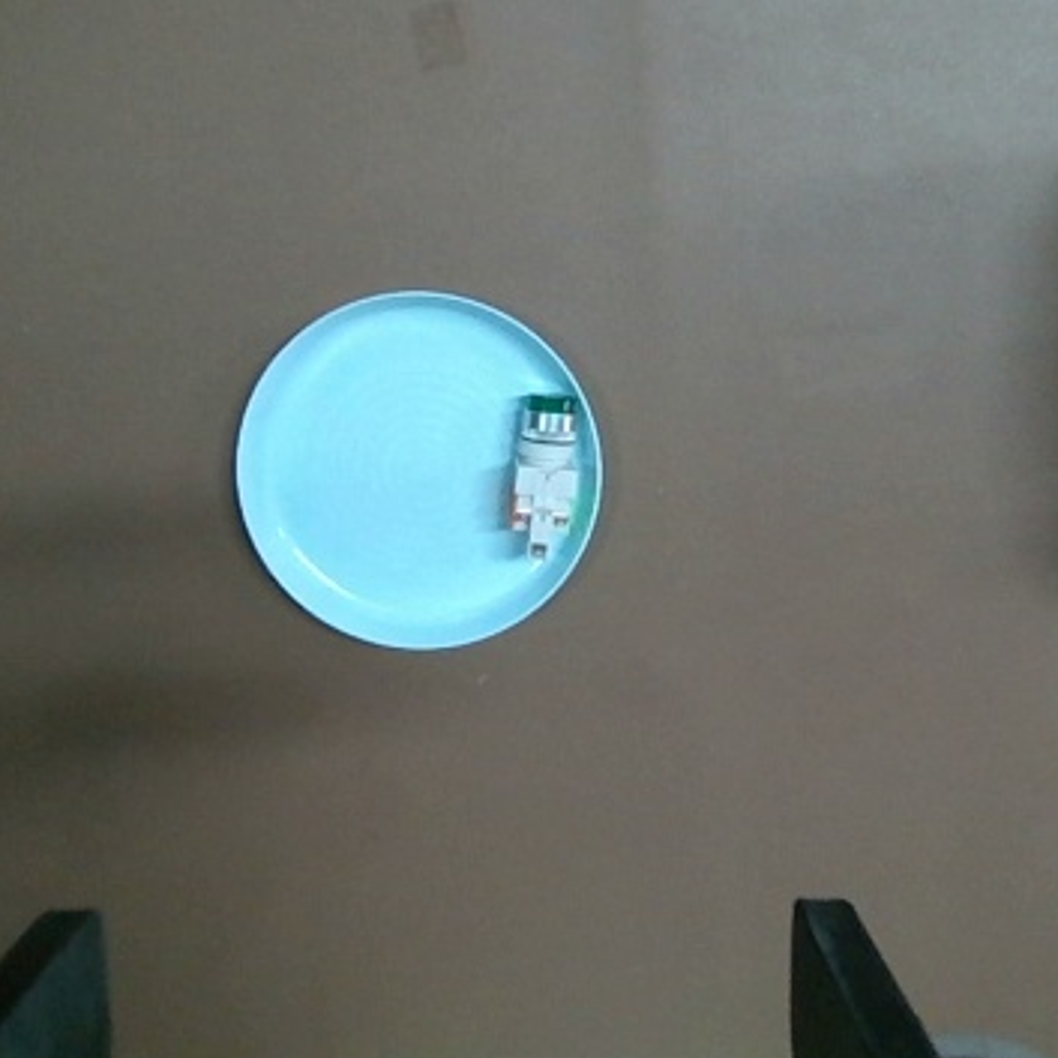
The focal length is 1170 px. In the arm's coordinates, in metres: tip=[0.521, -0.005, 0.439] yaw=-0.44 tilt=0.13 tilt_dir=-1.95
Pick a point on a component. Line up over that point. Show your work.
Component: pixel (546, 481)
Where the gripper would land: (500, 426)
Gap right in the image ≈ 0.023 m
Gap up in the image ≈ -0.022 m
Image right, in the arm's axes = (cos(yaw), sin(yaw)) = (cos(-0.44), sin(-0.44)) = (0.905, -0.426)
Image up, in the arm's axes = (-sin(yaw), cos(yaw)) = (0.426, 0.905)
Move = gap right × image right + gap up × image up = 0.023 × (0.905, -0.426) + (-0.022) × (0.426, 0.905) = (0.011, -0.030) m
New position = tip + move = (0.521, -0.005) + (0.011, -0.030) = (0.532, -0.035) m
Distance to move = √(0.011² + (-0.030)²) = 0.032 m
Lined up before the move (within 0.02 m)? 0.032 ≥ 0.02, so no
